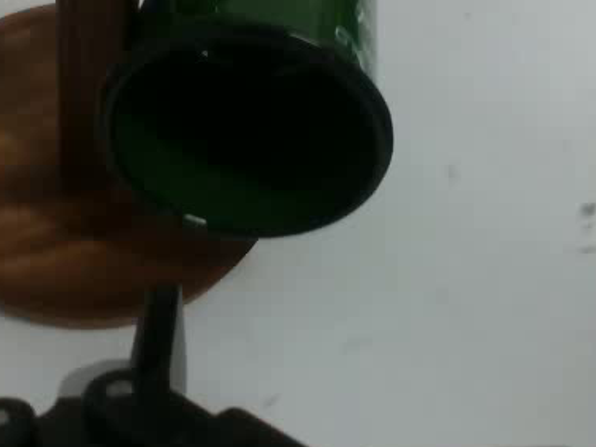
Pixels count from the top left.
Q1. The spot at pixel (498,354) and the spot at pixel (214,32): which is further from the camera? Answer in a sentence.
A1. As for the spot at pixel (498,354) and the spot at pixel (214,32), the farther away is the spot at pixel (498,354).

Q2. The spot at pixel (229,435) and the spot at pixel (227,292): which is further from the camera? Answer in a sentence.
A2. As for the spot at pixel (229,435) and the spot at pixel (227,292), the farther away is the spot at pixel (227,292).

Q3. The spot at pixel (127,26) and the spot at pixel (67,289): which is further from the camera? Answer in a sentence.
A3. As for the spot at pixel (127,26) and the spot at pixel (67,289), the farther away is the spot at pixel (67,289).

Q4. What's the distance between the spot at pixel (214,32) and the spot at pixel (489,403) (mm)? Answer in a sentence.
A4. Measured in 3D, the distance from the spot at pixel (214,32) to the spot at pixel (489,403) is 185mm.

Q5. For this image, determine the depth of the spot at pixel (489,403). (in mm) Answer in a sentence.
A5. The z-distance from the camera to the spot at pixel (489,403) is 365mm.

